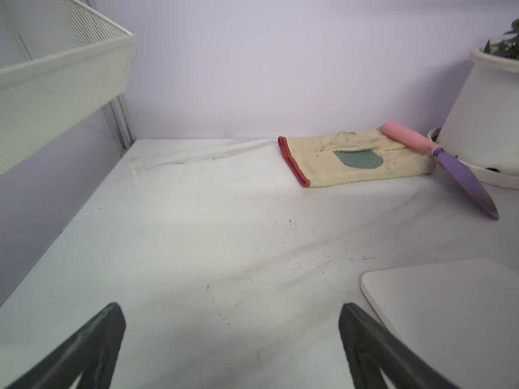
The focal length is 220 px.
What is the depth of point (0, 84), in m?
0.12
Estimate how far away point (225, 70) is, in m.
0.42
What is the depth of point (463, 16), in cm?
34.9
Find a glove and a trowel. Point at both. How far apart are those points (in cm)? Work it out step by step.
Glove: at (357, 161), depth ≈ 36.5 cm
Trowel: at (464, 175), depth ≈ 29.0 cm
Gap in the image plane ≈ 10.4 cm
Depth gap = 36.5 - 29.0 = 7.5 cm
Distance = sqrt(gap in the image plane^2 + depth gap^2) = sqrt(10.4^2 + 7.5^2) = 12.8 cm
